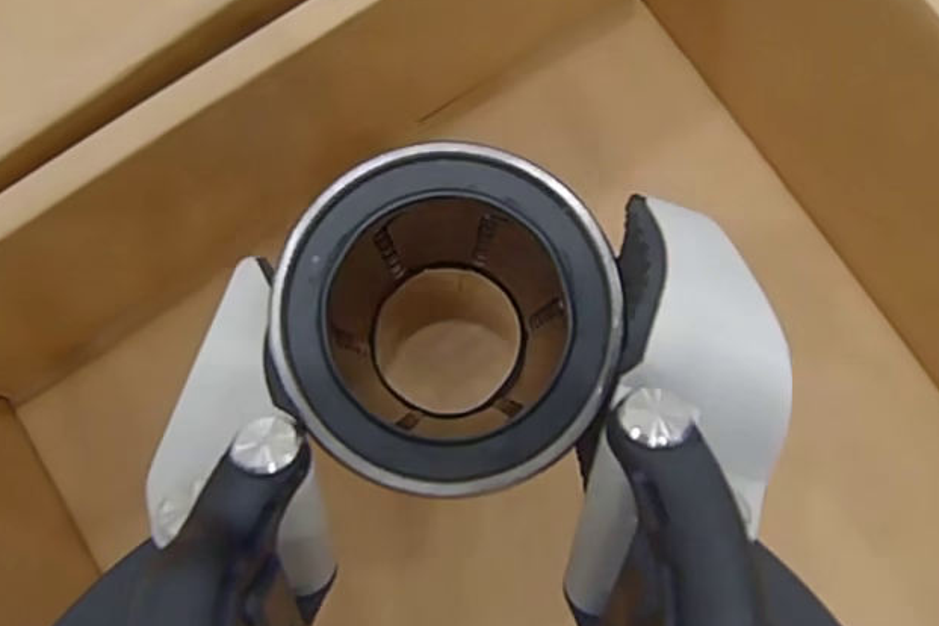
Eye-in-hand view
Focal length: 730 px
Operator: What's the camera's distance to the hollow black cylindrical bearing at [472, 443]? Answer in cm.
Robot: 10.3cm
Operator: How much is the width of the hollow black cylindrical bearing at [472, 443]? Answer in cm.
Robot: 5.0cm
